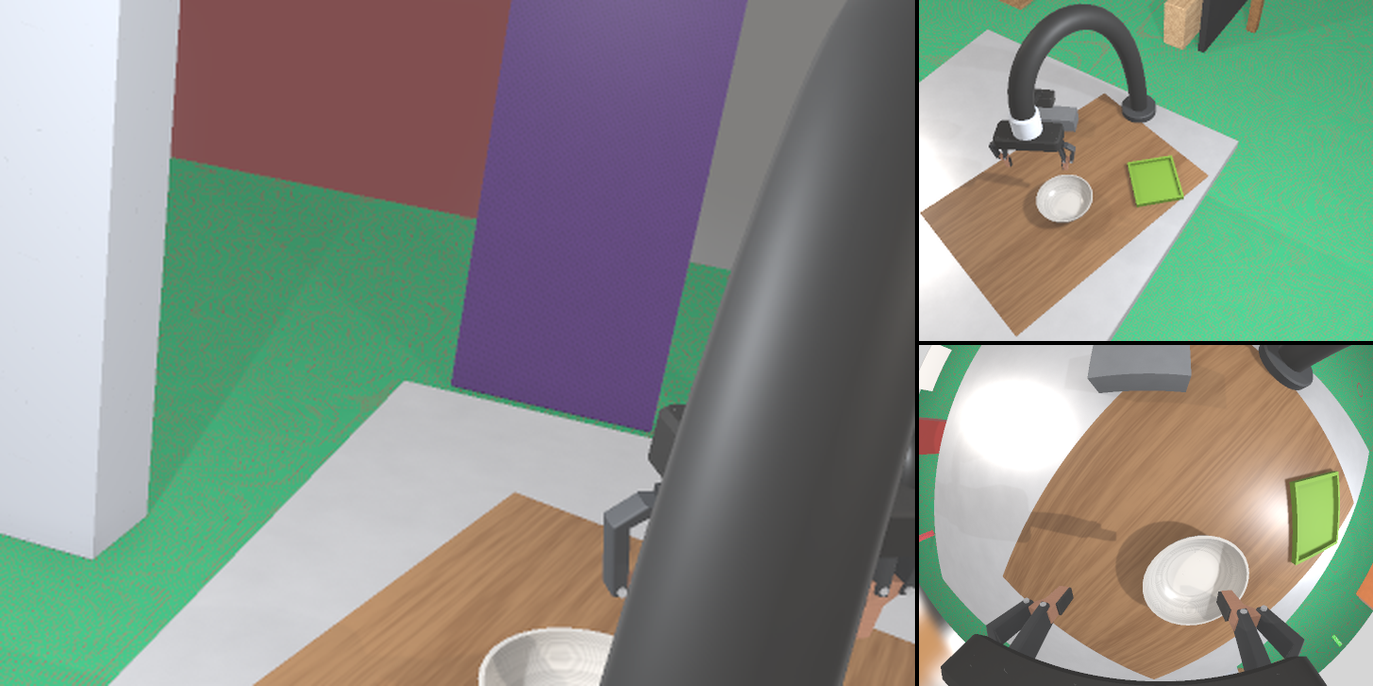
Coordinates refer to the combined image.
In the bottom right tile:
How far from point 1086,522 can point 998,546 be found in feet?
0.605

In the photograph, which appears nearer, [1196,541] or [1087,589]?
[1196,541]

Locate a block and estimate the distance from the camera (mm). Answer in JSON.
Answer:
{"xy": [1141, 366], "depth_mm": 132}

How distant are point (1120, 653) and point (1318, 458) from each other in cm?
46.1

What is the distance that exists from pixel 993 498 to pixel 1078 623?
0.247 metres

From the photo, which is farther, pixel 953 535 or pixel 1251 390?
pixel 953 535

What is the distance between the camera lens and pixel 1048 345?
158mm

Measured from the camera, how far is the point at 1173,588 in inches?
8.66

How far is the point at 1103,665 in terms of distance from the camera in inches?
11.18

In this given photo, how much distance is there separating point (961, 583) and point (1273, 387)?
753mm

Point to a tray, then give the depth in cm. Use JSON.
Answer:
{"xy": [1314, 515], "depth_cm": 18.5}

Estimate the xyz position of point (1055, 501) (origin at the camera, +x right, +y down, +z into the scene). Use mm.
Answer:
(-114, -17, 210)

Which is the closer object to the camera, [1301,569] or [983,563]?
[1301,569]

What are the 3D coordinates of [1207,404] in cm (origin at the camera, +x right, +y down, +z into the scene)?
(6.9, -12.7, 17.2)

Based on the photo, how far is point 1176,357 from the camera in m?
0.127

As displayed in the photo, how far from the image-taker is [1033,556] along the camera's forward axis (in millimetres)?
231

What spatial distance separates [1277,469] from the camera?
0.181 metres

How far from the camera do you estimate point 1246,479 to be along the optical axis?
0.615ft

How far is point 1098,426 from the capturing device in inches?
7.33

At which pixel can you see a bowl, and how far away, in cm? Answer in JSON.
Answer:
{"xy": [1193, 579], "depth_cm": 21.5}
